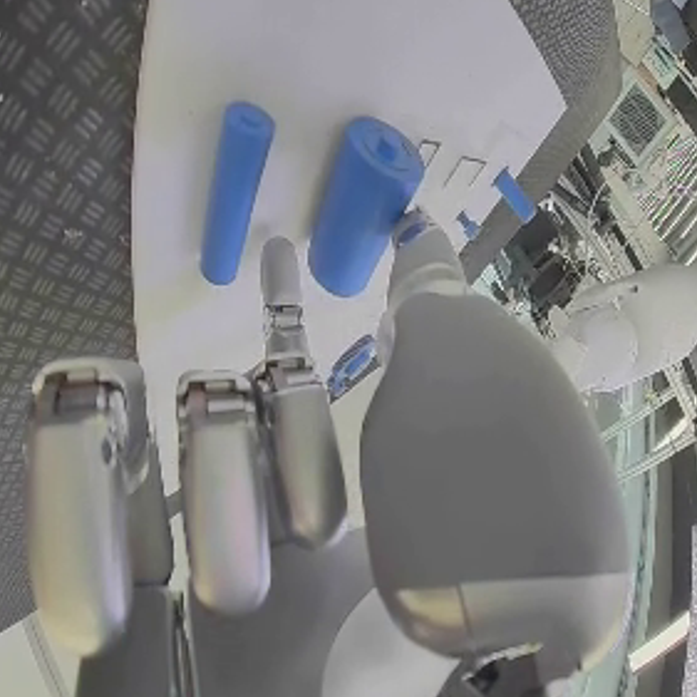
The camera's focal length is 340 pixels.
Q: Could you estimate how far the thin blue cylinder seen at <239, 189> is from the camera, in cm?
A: 8.8
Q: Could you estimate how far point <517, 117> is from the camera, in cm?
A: 21.1
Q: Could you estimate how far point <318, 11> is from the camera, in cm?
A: 7.6
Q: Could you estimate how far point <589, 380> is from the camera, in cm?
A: 35.3
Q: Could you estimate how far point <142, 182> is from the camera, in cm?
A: 8.0
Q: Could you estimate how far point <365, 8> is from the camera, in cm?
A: 8.3
